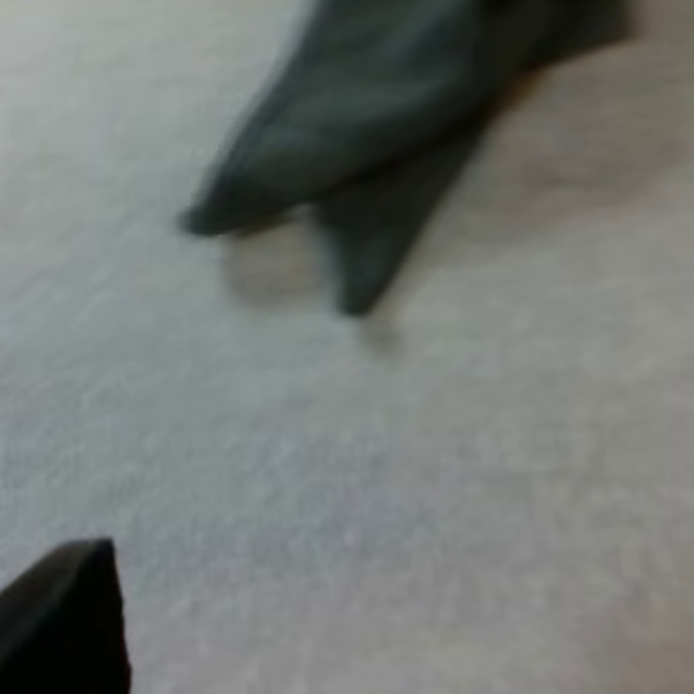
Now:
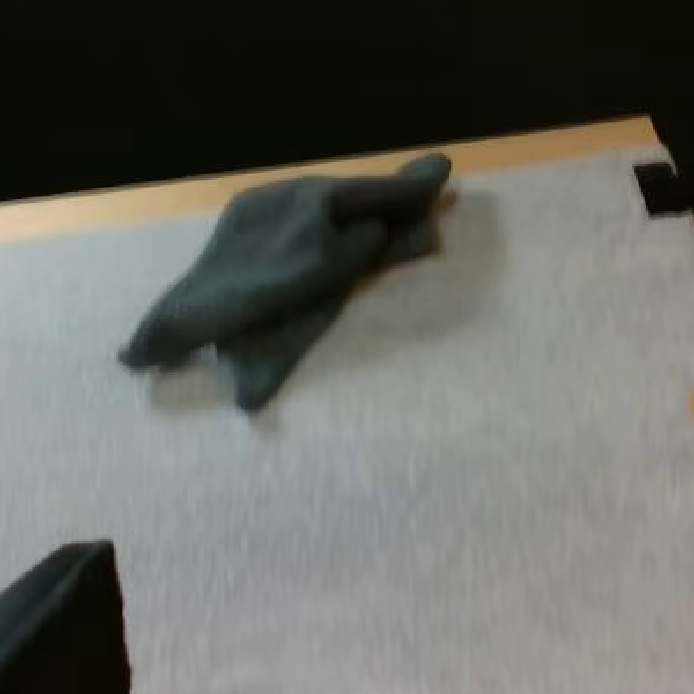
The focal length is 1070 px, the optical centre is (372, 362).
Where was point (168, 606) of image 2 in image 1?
[254, 628]
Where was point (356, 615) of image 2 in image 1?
[506, 677]
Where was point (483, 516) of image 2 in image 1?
[689, 526]
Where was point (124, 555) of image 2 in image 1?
[196, 537]
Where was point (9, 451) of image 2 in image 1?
[47, 350]
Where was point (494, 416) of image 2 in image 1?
out of view
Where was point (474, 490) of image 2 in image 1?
[677, 477]
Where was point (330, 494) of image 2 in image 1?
[468, 463]
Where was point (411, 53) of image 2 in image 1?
out of view
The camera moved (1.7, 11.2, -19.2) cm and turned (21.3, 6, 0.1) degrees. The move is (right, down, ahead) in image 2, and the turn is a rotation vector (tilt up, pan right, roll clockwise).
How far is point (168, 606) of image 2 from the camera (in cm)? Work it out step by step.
Same point in image 1: (254, 628)
Lens distortion: small
Corrected for the turn = (254, 628) rotated by (-21.3, -6, -0.1) degrees = (104, 1130)
Shift in y = 1130 - 606 = 524 px
Pixels from centre = 1130 - 362 = 768 px
Depth = (focal length * move down - pixels from centre * move ahead) / shift = (1070 * 11.2 - 768 * (-19.2)) / 524 = (11984 - (-14745.6)) / 524 = 26729.6 / 524 = 51.0 cm
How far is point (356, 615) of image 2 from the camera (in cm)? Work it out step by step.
Same point in image 1: (506, 677)
Lens distortion: small
Corrected for the turn = (506, 677) rotated by (-21.3, -6, -0.1) degrees = (409, 1184)
Shift in y = 1184 - 615 = 569 px
Pixels from centre = 1184 - 362 = 822 px
Depth = (focal length * move down - pixels from centre * move ahead) / shift = (1070 * 11.2 - 822 * (-19.2)) / 569 = (11984 - (-15782.4)) / 569 = 27766.4 / 569 = 48.8 cm
